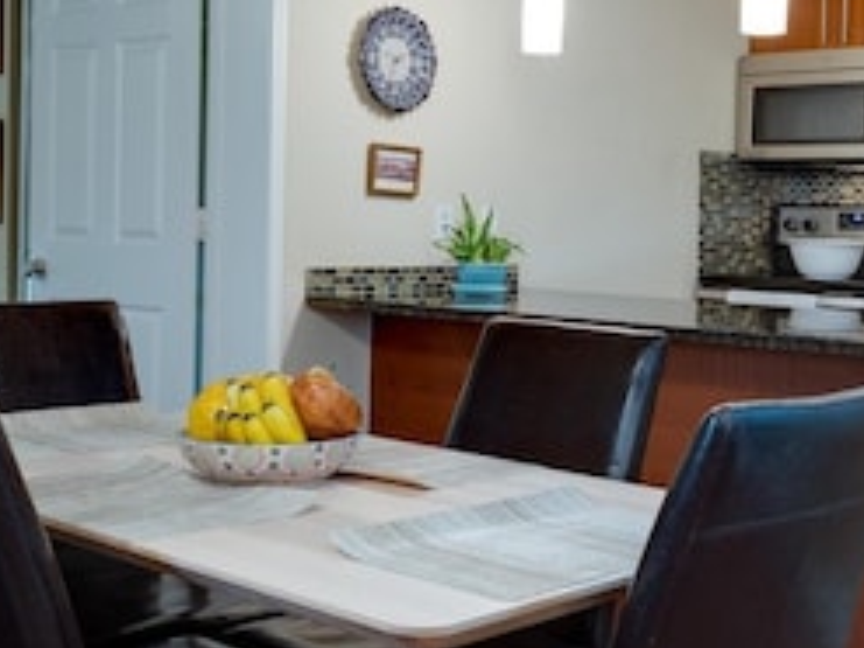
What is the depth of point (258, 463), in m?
1.865
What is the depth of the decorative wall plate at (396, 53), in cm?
396.1
